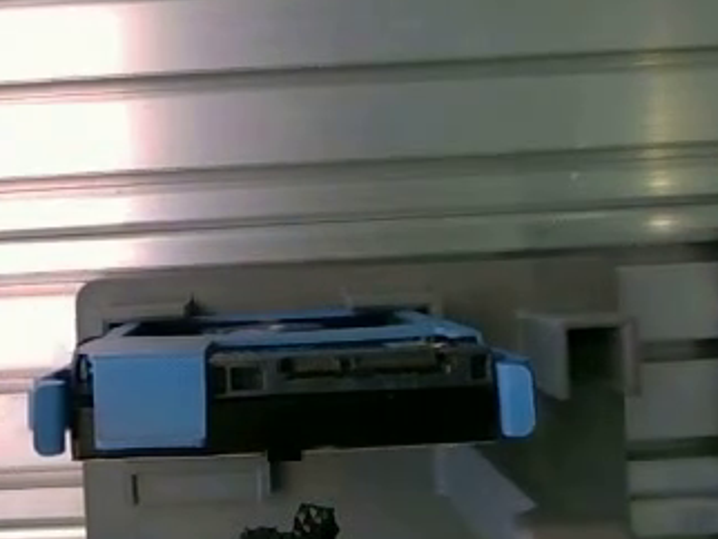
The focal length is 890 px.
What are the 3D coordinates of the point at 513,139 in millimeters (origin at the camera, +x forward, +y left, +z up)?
(371, -62, 53)

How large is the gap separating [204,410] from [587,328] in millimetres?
185

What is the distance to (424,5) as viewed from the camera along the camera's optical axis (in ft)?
1.196

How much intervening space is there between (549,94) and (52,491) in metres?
0.260

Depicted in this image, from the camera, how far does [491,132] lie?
1.213ft

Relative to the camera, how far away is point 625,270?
0.378 m

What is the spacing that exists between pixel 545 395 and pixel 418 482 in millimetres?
62

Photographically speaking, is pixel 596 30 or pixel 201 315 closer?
pixel 201 315

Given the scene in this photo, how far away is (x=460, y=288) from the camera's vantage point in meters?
0.365

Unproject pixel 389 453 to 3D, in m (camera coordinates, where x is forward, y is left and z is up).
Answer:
(0.359, -0.011, -0.072)

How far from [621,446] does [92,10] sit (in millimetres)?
278

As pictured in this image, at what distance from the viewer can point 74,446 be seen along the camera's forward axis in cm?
20.4

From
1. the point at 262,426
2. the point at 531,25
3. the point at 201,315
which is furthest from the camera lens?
the point at 531,25

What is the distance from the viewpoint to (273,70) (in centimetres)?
35.8

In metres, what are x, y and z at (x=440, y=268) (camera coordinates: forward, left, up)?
(0.365, -0.032, 0.001)

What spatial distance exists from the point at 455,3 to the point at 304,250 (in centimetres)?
11.9

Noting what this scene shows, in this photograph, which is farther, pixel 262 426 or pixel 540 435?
pixel 540 435

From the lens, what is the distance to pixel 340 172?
14.29 inches

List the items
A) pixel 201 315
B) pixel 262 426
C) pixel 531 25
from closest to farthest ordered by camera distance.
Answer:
pixel 262 426
pixel 201 315
pixel 531 25

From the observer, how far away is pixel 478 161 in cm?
37.0

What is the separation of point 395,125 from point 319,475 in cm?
14.4

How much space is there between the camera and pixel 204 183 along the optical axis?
356 millimetres
